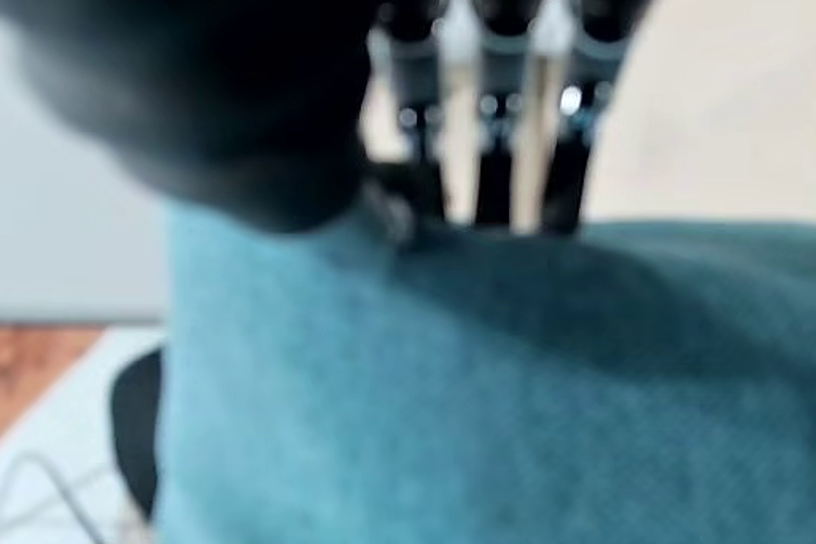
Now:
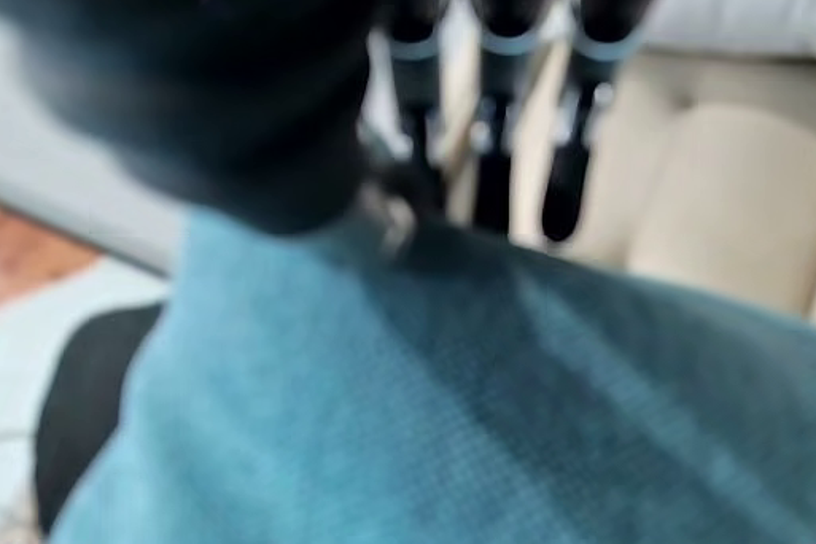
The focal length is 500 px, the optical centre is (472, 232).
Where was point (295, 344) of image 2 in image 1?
[298, 441]
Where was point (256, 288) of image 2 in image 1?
[239, 397]
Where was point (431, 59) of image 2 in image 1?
on the gripper
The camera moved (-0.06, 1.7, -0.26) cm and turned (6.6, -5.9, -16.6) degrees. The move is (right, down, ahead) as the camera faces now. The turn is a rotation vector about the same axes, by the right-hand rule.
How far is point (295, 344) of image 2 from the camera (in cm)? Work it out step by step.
In image 1: (298, 441)
Lens distortion: small
Without the rotation = (298, 441) rotated by (-6.6, 5.9, 16.6) degrees = (286, 449)
Disparity in y = 449 − 344 = 105 px
Pixels from centre = 449 − 232 = 217 px
Depth = (focal length × move down − pixels from centre × move ahead) / disparity = (500 × 1.7 − 217 × (-0.26)) / 105 = (850 − (-56.42)) / 105 = 906.42 / 105 = 8.6 cm
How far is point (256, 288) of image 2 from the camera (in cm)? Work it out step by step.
In image 1: (239, 397)
Lens distortion: small
Without the rotation = (239, 397) rotated by (-6.6, 5.9, 16.6) degrees = (247, 386)
Disparity in y = 386 − 288 = 98 px
Pixels from centre = 386 − 232 = 154 px
Depth = (focal length × move down − pixels from centre × move ahead) / disparity = (500 × 1.7 − 154 × (-0.26)) / 98 = (850 − (-40.04)) / 98 = 890.04 / 98 = 9.1 cm
